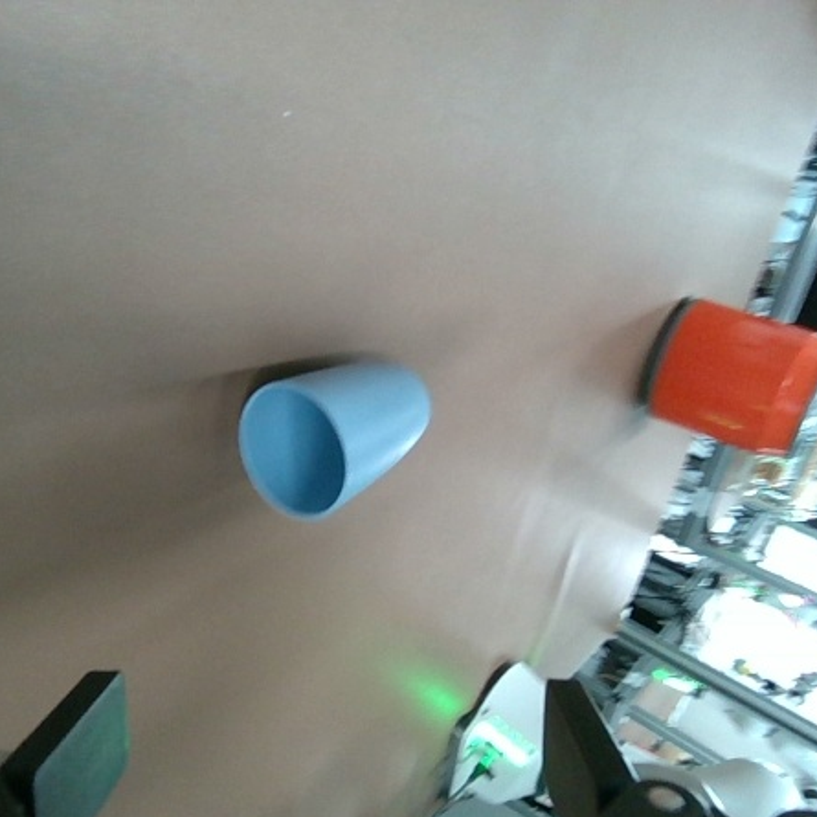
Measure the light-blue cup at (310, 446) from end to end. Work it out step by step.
Actual span ≈ 11.7 cm
Edge pixels: (243, 463), (428, 417)
Span in the image = √((428 - 243)² + (463 - 417)²) = 191 px
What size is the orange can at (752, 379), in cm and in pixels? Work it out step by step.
Actual span ≈ 19.9 cm
Edge pixels: (655, 343), (810, 402)
Span in the image = √((810 - 655)² + (402 - 343)²) = 166 px
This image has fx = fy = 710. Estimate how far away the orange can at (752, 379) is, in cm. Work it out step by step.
Distance = focal length · actual span / span in the image = 710 · 19.9 / 166 = 85.1 cm
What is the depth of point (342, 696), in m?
0.65
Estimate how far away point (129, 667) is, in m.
0.41
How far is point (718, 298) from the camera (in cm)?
114.3
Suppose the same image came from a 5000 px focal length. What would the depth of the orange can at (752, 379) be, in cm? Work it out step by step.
Distance = focal length · actual span / span in the image = 5000 · 19.9 / 166 = 599.4 cm
